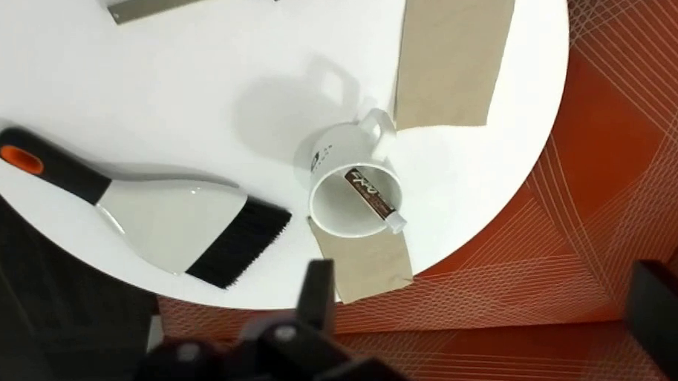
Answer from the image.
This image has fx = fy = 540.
### Where along the depth axis is the hand brush at column 172, row 216, counting from the camera? Use cm. Round it. Reply in plain English.
Roughly 60 cm from the viewpoint.

### Depth order question: does the spot at pixel column 272, row 290 come after the marker at column 370, row 193 going away from the camera?
yes

### Is the camera closer to the spot at pixel column 601, row 363 than to the mug at column 337, row 155?
no

### Estimate the extra distance from the camera to the spot at pixel column 571, row 212 compared with the worktop at column 172, row 91. Use cm. Round it. Reply in plain English.
I'd say 58 cm.

